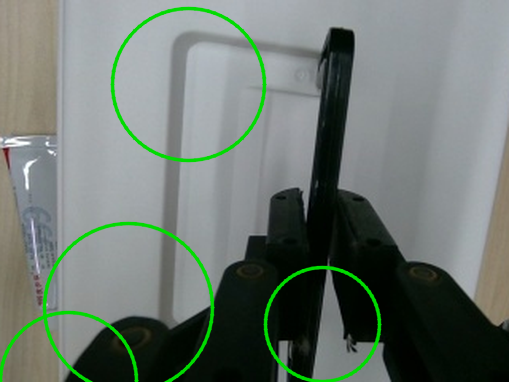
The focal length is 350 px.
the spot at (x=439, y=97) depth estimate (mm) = 133
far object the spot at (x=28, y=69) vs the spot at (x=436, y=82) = spot at (x=28, y=69)
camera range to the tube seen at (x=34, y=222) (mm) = 243
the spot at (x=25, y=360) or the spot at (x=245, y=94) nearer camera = spot at (x=245, y=94)
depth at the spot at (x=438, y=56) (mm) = 130
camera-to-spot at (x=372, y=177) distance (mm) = 139
